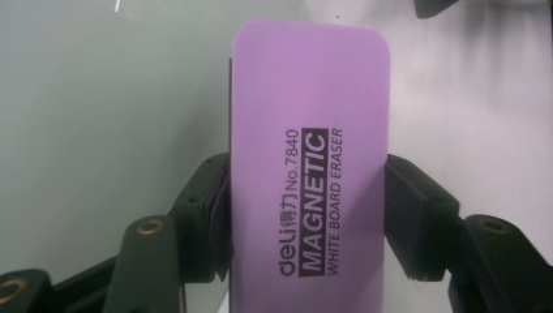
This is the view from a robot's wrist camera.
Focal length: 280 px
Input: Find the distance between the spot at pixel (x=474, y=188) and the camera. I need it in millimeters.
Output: Depth: 202 millimeters.
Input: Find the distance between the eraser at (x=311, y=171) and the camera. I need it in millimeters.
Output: Depth: 79 millimeters.
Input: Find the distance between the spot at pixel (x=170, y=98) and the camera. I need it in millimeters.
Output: Depth: 250 millimeters.
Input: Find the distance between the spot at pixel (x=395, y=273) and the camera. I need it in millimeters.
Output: Depth: 181 millimeters.
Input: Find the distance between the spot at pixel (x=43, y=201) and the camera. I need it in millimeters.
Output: Depth: 212 millimeters.
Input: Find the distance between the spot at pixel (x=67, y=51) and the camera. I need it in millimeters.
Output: Depth: 280 millimeters.
